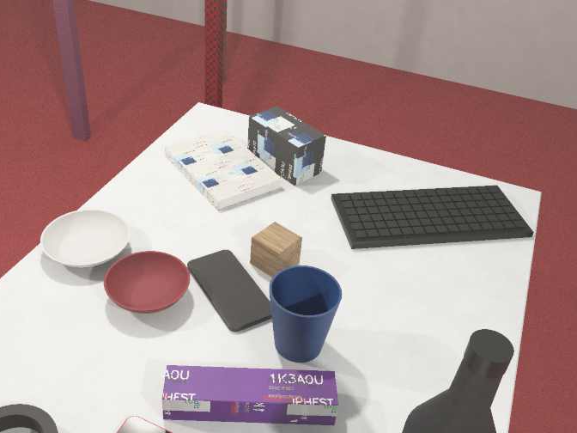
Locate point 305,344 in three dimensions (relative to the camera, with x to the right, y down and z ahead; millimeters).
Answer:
(20, 156, 770)

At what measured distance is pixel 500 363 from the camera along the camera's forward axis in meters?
0.43

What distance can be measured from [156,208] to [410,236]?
408 mm

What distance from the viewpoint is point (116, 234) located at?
94.8 cm

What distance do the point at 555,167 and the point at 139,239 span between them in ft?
6.84

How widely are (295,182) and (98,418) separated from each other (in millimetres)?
537

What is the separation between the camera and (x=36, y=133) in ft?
8.13

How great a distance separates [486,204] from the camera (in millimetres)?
1076

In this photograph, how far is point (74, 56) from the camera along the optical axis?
2.24 meters

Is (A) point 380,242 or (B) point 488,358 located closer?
(B) point 488,358

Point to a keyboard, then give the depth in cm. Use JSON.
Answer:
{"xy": [428, 216], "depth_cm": 103.9}

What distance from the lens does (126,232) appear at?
934 millimetres

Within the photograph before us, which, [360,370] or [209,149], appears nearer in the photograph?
[360,370]

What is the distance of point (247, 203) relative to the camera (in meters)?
1.05

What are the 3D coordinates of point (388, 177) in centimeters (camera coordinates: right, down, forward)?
(17.9, -7.0, 114.7)

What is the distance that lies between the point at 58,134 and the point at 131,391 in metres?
1.97

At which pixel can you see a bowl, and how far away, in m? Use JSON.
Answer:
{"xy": [85, 238], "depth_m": 0.944}

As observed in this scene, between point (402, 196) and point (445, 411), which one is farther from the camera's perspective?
point (402, 196)

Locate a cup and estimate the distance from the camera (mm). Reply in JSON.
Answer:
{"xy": [304, 300], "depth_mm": 821}

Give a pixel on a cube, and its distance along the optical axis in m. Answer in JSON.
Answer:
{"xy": [275, 249], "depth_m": 0.886}

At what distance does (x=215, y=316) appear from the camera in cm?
84.8
